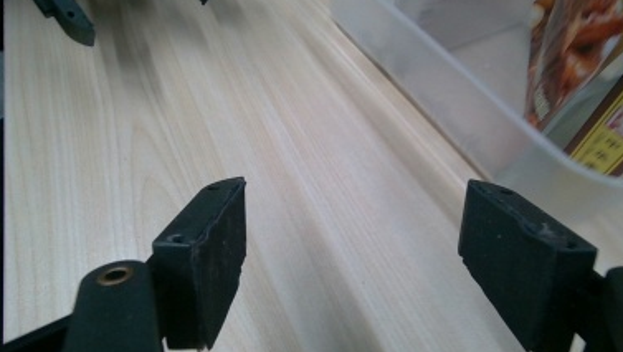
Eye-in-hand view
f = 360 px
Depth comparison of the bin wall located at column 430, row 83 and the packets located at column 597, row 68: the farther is the bin wall.
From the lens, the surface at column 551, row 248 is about 0.066 m away.
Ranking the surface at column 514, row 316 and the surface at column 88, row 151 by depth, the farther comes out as the surface at column 88, row 151.
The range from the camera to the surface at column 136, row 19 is 0.277 m.
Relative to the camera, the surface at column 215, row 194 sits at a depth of 0.088 m.
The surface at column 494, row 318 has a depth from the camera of 0.148 m.
